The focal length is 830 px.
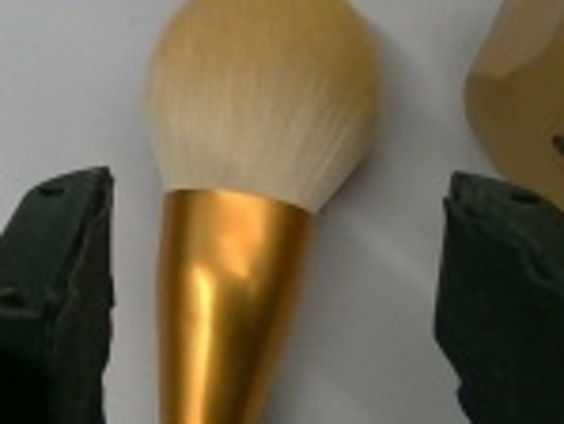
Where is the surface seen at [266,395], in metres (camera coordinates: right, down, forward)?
(-0.003, 0.034, 0.154)

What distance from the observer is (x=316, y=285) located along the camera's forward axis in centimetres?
17.4

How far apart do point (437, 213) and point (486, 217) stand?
0.099 meters

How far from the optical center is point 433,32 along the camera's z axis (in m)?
0.191

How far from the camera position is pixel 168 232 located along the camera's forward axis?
15.8cm

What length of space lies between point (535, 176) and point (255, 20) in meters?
0.062

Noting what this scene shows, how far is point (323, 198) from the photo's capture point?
162 mm

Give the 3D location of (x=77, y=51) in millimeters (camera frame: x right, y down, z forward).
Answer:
(-48, -38, 188)

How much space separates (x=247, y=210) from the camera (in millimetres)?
154

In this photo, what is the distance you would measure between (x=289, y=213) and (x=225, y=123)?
21 millimetres

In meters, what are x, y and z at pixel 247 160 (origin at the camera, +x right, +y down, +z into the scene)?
(-0.007, -0.010, 0.153)

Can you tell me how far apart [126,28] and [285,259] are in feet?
0.240

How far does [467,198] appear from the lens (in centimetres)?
8.4

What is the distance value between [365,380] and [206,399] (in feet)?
0.117

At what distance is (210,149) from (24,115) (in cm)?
5.5

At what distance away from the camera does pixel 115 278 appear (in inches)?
6.83

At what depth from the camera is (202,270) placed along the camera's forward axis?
0.153 meters

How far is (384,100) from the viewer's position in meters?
0.186
